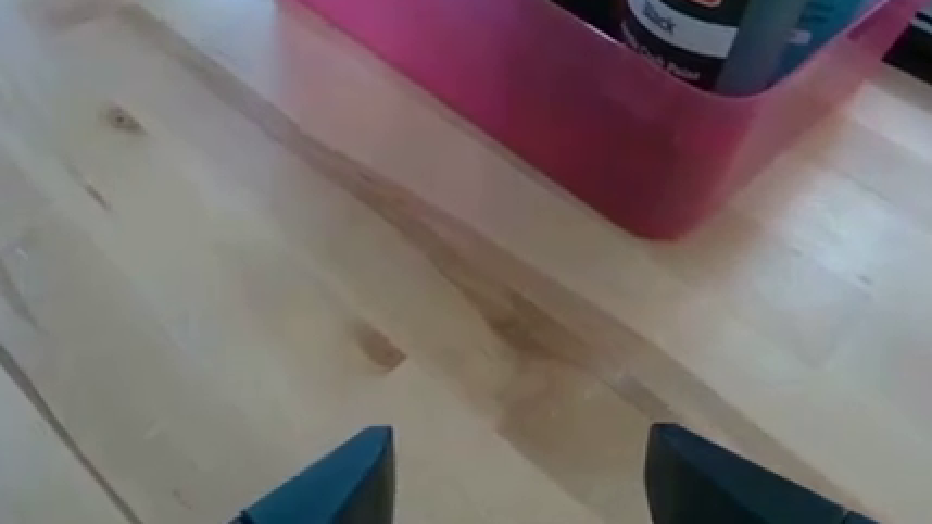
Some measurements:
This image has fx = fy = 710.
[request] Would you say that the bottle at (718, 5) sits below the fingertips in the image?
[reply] Nope.
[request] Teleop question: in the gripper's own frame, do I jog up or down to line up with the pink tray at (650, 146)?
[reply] The gripper should go up.
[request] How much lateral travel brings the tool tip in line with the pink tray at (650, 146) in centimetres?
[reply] Looks like 4.5 centimetres right.
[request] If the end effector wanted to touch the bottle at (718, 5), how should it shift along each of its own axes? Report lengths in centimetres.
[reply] It's 5.5 centimetres right, 7.3 centimetres up and 11.0 centimetres forward.
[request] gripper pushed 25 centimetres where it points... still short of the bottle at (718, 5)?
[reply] nope
